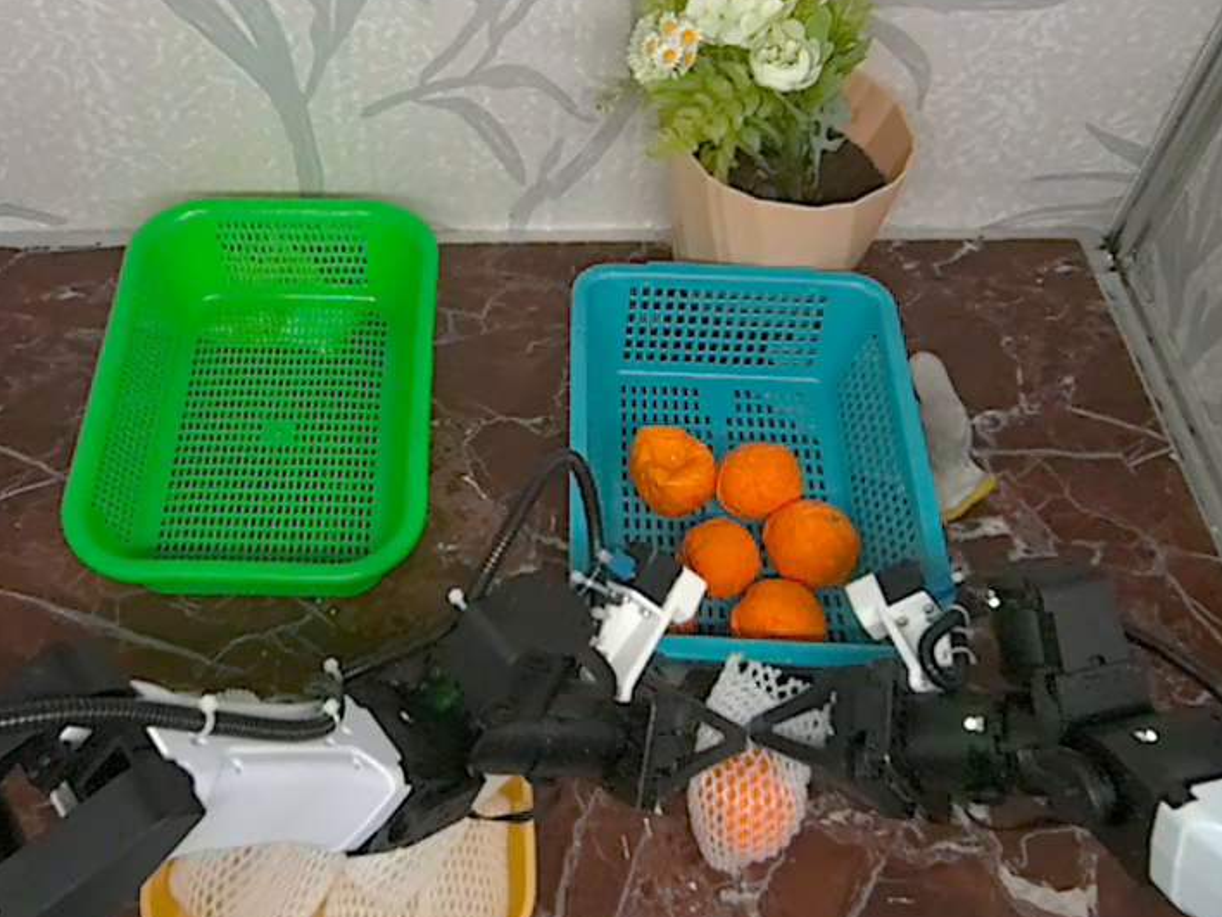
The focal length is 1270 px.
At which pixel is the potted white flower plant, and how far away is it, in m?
(758, 109), 0.936 m
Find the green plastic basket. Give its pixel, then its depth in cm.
(254, 406), 109.3 cm
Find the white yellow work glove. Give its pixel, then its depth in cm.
(962, 480), 104.7 cm
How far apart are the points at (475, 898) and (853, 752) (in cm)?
25.7
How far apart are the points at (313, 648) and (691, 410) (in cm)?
38.0
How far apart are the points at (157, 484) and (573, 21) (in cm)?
52.6
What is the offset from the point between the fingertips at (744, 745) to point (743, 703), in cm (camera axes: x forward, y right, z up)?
-0.5, -0.2, 2.7
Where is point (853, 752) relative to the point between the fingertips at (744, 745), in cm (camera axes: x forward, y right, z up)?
-6.8, 4.8, 1.7
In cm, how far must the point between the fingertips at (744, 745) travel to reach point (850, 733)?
8.8
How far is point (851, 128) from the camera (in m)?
1.116
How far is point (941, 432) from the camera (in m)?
1.074
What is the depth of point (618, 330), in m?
1.089
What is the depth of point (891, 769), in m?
0.703
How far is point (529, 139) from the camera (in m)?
1.191
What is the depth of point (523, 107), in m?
1.165
